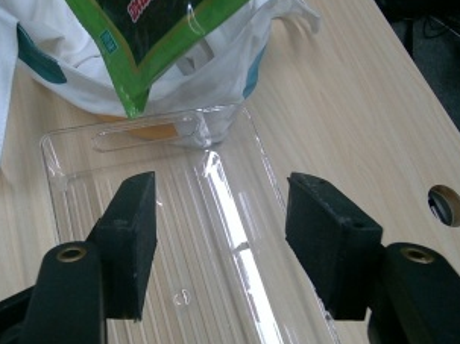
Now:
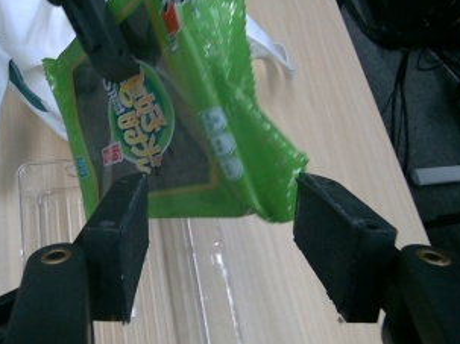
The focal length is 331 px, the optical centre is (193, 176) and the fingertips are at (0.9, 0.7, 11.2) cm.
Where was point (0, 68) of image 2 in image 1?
[7, 38]
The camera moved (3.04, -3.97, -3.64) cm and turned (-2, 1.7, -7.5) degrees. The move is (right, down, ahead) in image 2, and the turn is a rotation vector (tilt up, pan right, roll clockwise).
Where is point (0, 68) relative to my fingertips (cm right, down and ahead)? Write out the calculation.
Match in image 1: (7, 38)
Lens distortion: small
With the camera's turn undone = (7, 38) rotated by (2, -1.7, 7.5) degrees = (12, -3)
Disparity in y = -3 - 68 = -71 px
Pixels from centre = -3 - 176 = -179 px
Depth = (focal length × move down - pixels from centre × move ahead) / disparity = (331 × (-3.97) - (-179) × (-3.64)) / (-71) = (-1314.07 - 651.56) / (-71) = -1965.63 / (-71) = 27.7 cm
Right of the camera = (x - centre x) × depth / focal length = (0 - 193) × 27.7 / 331 = -16.2 cm
Down from the camera = (y - centre y) × depth / focal length = (68 - 176) × 27.7 / 331 = -9.0 cm
Offset = (right, down, depth) - fingertips = (-16.2, -9.0, 27.7) - (0.9, 0.7, 11.2) = (-17.1, -9.7, 16.5) cm
Between the fingers? no
